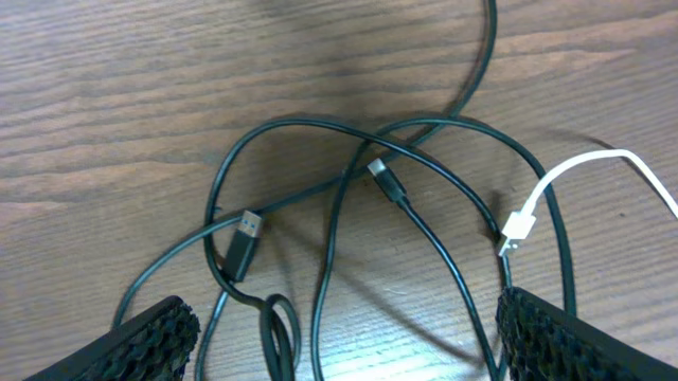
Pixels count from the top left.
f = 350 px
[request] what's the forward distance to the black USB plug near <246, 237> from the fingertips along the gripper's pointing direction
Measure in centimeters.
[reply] 8.9 centimeters
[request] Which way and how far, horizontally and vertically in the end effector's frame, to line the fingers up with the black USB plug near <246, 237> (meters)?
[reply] left by 0.052 meters and down by 0.035 meters
